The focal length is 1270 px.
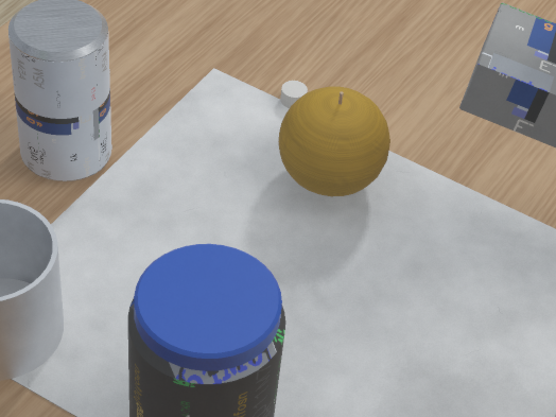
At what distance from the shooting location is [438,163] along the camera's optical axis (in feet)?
3.207

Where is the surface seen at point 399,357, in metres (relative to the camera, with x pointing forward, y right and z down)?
(0.847, 0.081, 0.099)

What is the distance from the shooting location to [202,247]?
0.720 metres

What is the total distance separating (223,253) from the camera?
28.27 inches

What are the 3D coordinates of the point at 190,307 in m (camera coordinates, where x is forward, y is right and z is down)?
(0.690, -0.047, 0.053)

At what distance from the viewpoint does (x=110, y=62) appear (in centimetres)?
102.8

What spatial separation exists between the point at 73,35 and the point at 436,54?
34.1cm

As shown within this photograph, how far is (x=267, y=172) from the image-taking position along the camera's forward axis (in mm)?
956

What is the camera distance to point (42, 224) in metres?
0.803

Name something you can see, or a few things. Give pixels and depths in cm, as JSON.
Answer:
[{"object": "cap", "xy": [292, 92], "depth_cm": 100.0}, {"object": "jar", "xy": [204, 365], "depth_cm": 67.4}, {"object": "can", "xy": [62, 87], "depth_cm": 86.4}]

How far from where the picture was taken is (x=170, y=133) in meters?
0.976

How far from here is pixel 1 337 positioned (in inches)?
30.75

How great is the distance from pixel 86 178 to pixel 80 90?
0.293ft
